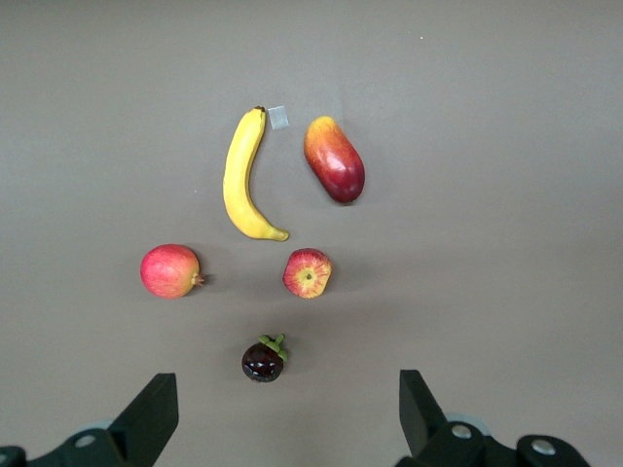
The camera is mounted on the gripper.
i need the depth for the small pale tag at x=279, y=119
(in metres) About 0.540 m
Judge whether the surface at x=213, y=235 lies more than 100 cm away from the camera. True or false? False
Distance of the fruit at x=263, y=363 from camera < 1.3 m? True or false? True
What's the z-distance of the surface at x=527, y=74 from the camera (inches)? About 20.7 in
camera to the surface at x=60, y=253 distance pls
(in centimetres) About 57.0 cm
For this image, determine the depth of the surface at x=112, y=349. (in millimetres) About 593 mm
